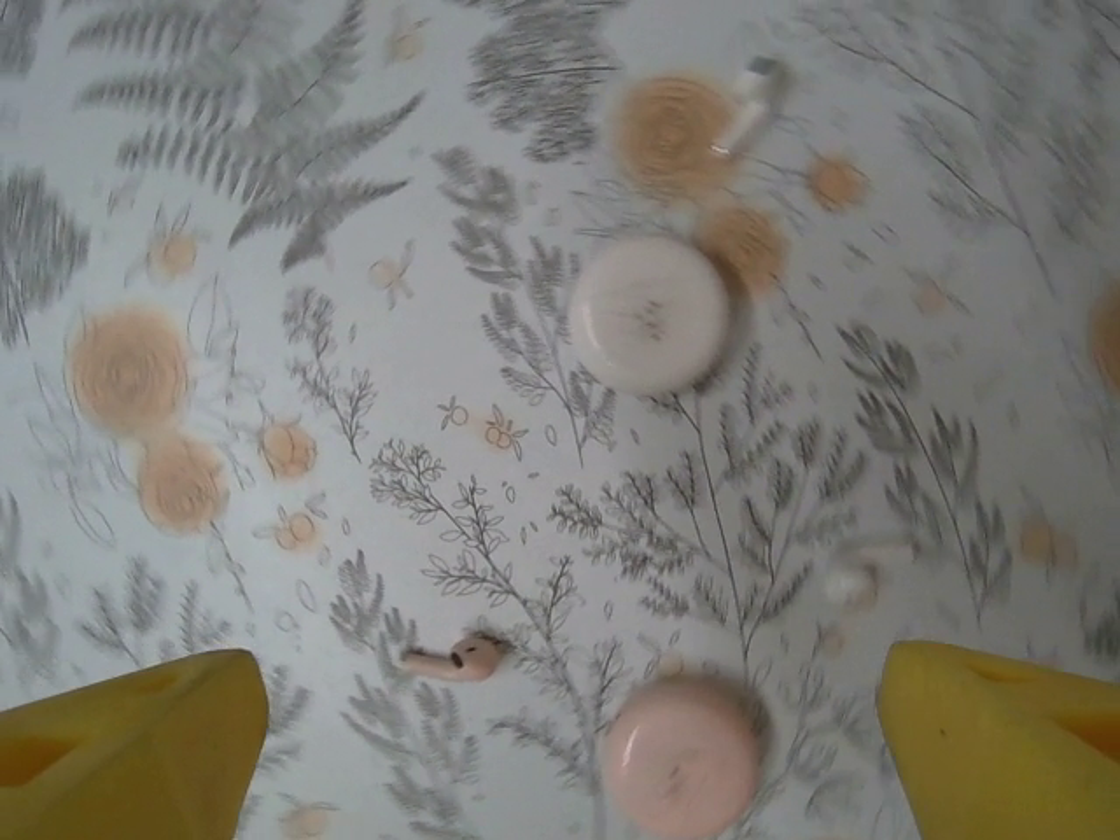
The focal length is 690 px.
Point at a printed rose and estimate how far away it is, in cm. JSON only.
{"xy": [130, 380], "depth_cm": 22.3}
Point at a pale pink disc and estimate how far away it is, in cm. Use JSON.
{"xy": [683, 744], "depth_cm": 21.0}
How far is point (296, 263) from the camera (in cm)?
22.2
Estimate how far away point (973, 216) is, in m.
0.22
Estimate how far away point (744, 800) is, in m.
0.21
